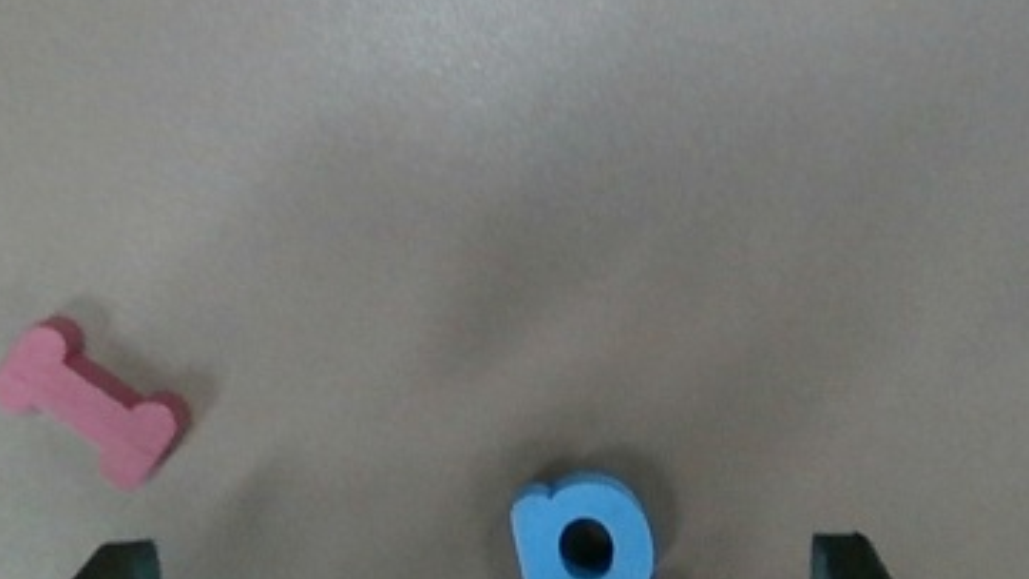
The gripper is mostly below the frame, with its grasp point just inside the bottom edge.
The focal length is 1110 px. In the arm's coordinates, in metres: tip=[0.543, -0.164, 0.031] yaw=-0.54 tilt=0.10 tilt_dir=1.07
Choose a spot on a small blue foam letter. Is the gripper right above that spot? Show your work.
Small blue foam letter: at (585, 531)
Going straight down, the gripper lands at: (501, 477)
Error right in the picture ≈ 0.015 m
Error up in the picture ≈ -0.011 m
Picture right, in the arm's axes = (cos(yaw), sin(yaw)) = (cos(-0.54), sin(-0.54)) = (0.858, -0.514)
Picture up, in the arm's axes = (-sin(yaw), cos(yaw)) = (0.514, 0.858)
Move = error right × picture right + error up × picture up = 0.015 × (0.858, -0.514) + (-0.011) × (0.514, 0.858) = (0.007, -0.017) m
Target = tip + move = (0.543, -0.164) + (0.007, -0.017) = (0.550, -0.181) m
Length of the move = √(0.007² + (-0.017)²) = 0.018 m
Lined up (within 0.02 m)? 0.018 < 0.02, so yes
